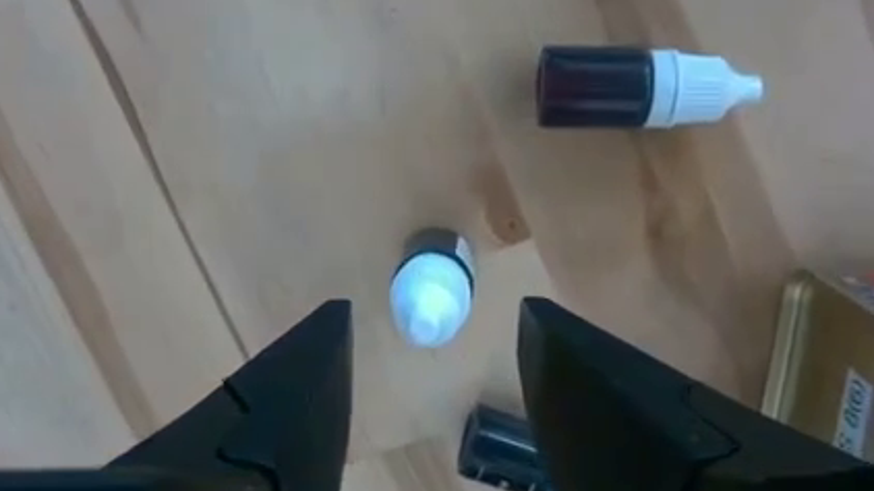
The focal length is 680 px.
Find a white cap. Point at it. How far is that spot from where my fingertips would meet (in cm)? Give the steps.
Where the fingertips would meet: at (452, 337), depth ≈ 10.9 cm
White cap: at (701, 88), depth ≈ 14.6 cm
Forward = object depth - fingertip depth = 14.6 - 10.9 = 3.7 cm
Right of the fingertips ≈ 5.8 cm
Down from the fingertips ≈ -4.8 cm
Total distance = √(forward² + right² + down²) = √(3.7² + 5.8² + (-4.8)²) = 8.4 cm
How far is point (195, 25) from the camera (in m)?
0.174
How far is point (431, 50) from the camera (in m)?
0.168
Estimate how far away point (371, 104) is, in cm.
17.2
